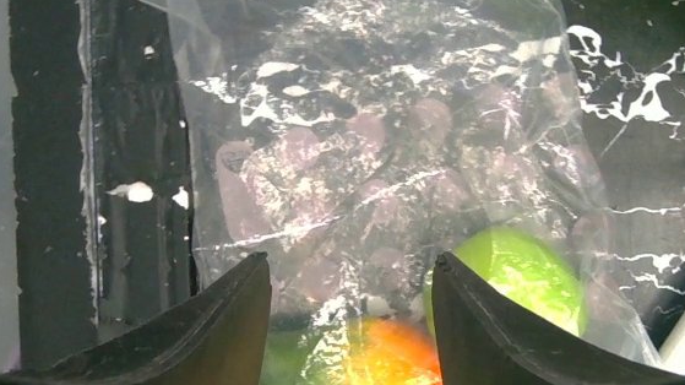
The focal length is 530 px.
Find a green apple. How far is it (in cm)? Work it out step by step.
Position in the image: (501, 253)
Edges: (474, 236), (585, 309)
Apparent size = sqrt((585 - 474)**2 + (309 - 236)**2) = 133 px
True size ~ 6.0 cm
Distance = focal length * true size / apparent size = 530 * 6.0 / 133 = 23.9 cm
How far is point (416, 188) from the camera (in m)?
0.318
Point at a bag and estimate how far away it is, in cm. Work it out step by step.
Position in the image: (360, 7)
Edges: (194, 182), (577, 106)
Apparent size = sqrt((577 - 194)**2 + (182 - 106)**2) = 390 px
True size ~ 23.7 cm
Distance = focal length * true size / apparent size = 530 * 23.7 / 390 = 32.2 cm
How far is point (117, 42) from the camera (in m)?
0.341
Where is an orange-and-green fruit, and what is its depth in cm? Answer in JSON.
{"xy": [349, 384], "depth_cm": 26.8}
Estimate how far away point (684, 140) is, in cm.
30.1
